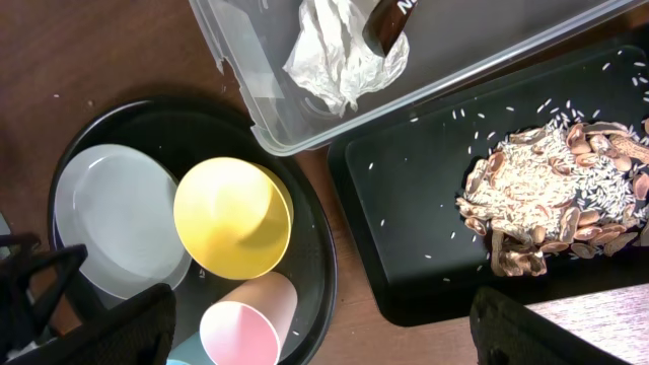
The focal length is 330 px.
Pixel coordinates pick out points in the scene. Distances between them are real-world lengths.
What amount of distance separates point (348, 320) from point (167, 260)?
22.2 cm

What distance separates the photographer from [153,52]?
1.149 feet

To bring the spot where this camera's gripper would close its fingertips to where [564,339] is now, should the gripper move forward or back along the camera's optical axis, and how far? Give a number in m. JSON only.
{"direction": "back", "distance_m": 0.031}

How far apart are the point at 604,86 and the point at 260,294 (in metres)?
0.341

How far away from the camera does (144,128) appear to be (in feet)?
1.196

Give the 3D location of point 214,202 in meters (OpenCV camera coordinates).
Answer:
(-0.114, 0.022, 0.350)

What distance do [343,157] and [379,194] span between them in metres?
0.050

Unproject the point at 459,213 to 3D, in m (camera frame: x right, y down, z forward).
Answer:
(0.129, 0.029, 0.307)

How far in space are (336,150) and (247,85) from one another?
11.2 cm

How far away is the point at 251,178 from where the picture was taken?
1.126ft

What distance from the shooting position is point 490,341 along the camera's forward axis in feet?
0.276

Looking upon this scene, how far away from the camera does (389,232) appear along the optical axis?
325 millimetres

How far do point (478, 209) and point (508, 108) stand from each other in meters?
0.091

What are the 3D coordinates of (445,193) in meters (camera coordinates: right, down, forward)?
(0.115, 0.010, 0.306)

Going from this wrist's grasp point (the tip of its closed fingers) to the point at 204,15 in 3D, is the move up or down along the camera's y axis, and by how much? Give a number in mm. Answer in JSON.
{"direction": "up", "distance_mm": 148}

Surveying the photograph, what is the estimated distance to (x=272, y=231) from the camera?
1.123ft

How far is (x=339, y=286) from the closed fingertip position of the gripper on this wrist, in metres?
0.269

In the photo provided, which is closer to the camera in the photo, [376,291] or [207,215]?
[376,291]

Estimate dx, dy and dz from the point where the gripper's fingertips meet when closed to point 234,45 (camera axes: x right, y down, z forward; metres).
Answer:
(-0.064, -0.136, 0.148)

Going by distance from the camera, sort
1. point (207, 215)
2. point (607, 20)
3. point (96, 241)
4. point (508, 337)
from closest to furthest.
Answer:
point (508, 337), point (607, 20), point (207, 215), point (96, 241)

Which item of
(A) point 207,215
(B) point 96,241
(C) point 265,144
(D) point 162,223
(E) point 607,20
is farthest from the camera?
(B) point 96,241

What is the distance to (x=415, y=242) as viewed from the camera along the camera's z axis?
32.1 cm

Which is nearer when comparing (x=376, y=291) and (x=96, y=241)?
(x=376, y=291)

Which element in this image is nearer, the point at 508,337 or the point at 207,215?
the point at 508,337

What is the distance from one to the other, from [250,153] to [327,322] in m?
0.193

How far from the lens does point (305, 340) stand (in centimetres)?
36.8

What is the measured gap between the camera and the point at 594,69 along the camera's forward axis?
0.860ft
